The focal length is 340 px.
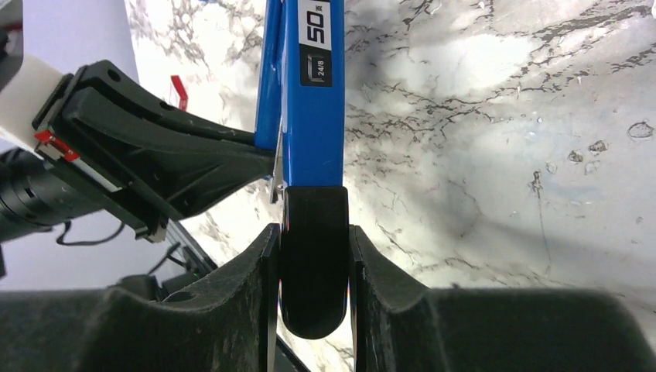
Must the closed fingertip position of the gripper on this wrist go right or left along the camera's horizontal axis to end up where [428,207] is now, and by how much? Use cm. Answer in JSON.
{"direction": "right", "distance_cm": 5.7}

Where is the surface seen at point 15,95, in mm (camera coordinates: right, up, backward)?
(-153, 45, -162)

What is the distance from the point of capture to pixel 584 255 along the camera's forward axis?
125 mm

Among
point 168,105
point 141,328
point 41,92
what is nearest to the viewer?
point 141,328

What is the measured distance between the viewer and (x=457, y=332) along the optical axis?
35 millimetres

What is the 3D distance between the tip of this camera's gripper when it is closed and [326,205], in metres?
0.022

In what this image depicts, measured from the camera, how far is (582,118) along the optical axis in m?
0.116

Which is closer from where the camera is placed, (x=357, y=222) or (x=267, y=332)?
(x=267, y=332)

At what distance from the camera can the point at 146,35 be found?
52.5 cm

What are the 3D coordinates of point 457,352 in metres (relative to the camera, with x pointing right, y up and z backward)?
(0.013, -0.017, -0.035)

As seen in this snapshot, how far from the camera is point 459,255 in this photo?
16.9 cm

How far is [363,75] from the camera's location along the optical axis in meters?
0.191

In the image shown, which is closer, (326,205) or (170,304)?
(170,304)

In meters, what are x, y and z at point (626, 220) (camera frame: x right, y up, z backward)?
(0.101, -0.011, -0.113)

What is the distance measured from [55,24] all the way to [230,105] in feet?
1.583

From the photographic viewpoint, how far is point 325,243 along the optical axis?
12.9 cm

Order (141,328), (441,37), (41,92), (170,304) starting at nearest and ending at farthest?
(141,328)
(170,304)
(441,37)
(41,92)

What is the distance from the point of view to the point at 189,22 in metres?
0.376

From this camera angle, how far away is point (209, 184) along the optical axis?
233 mm

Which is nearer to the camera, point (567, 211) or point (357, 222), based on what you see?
point (567, 211)

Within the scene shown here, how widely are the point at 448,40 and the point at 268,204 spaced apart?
22.3 centimetres

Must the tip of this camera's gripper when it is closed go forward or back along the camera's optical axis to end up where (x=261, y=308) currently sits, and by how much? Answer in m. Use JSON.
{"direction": "back", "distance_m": 0.050}

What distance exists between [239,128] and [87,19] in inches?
19.59

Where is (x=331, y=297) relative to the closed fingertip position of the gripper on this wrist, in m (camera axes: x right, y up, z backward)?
(0.006, -0.022, 0.024)

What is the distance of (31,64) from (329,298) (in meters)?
0.195

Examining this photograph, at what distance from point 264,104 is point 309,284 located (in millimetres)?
122

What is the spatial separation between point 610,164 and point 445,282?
0.095m
